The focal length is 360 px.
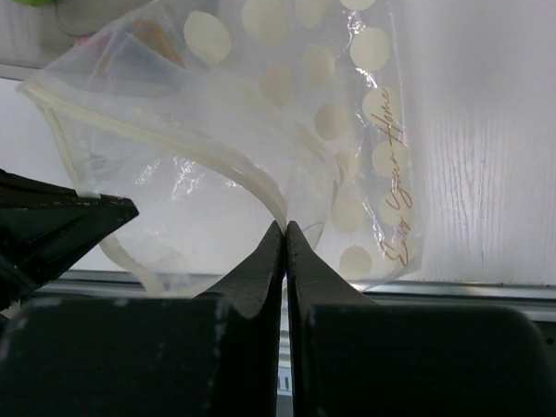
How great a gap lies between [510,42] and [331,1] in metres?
0.174

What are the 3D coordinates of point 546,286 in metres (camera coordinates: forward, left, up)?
(0.369, -0.272, -0.080)

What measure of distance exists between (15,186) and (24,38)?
1.111 ft

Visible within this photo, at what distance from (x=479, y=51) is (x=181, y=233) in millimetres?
376

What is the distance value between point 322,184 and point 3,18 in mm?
441

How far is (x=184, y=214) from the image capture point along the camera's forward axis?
0.457 metres

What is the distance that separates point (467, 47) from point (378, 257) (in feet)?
0.735

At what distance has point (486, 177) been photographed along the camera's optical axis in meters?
0.362

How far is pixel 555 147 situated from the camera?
34.1cm

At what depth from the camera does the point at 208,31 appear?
0.395 metres

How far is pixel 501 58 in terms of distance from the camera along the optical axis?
339 mm

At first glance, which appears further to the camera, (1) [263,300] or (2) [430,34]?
(2) [430,34]

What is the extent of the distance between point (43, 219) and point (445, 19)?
0.378m

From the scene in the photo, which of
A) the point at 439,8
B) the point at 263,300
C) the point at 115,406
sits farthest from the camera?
the point at 439,8

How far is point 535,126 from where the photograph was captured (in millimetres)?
343

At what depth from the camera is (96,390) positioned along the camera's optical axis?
0.032 meters

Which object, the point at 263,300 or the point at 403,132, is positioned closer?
the point at 263,300

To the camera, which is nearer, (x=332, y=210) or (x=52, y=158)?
(x=332, y=210)

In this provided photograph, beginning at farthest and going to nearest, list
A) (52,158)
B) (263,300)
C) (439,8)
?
(52,158), (439,8), (263,300)

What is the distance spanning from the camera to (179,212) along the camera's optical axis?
45.8 centimetres

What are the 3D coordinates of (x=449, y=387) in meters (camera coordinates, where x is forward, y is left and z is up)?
(0.032, -0.015, -0.015)

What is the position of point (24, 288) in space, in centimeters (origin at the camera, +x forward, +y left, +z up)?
(23.8, 16.3, -5.1)

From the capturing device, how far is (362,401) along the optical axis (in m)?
0.031
